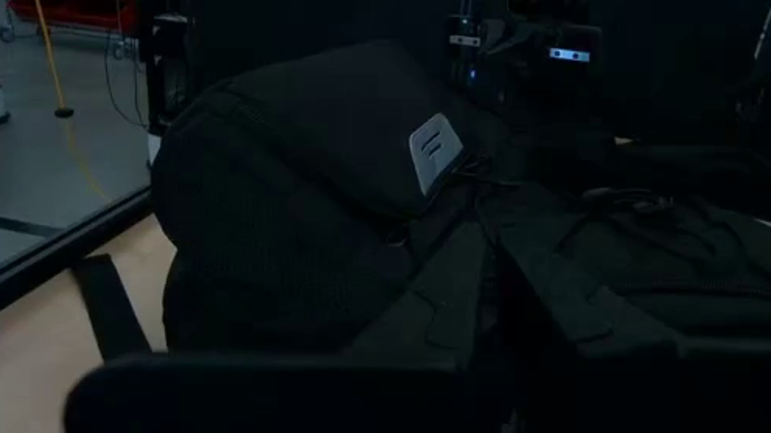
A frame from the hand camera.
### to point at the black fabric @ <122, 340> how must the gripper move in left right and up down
left 214 mm; down 168 mm

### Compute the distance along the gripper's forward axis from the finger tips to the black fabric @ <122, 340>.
approximately 169 mm

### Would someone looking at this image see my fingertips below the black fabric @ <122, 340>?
no

